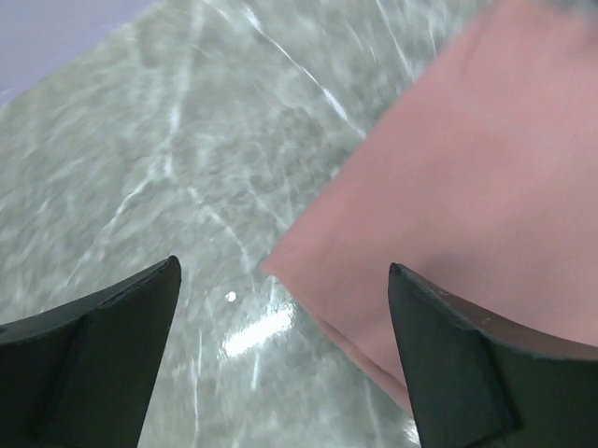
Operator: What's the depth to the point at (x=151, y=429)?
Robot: 264 mm
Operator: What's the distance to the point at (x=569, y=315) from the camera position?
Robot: 195 mm
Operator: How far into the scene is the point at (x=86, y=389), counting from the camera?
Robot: 85 mm
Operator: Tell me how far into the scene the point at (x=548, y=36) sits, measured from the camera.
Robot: 246 mm
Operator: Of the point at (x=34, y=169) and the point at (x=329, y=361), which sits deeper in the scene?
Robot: the point at (x=34, y=169)
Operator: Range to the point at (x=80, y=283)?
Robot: 298 mm
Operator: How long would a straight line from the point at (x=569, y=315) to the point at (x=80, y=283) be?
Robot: 340 mm
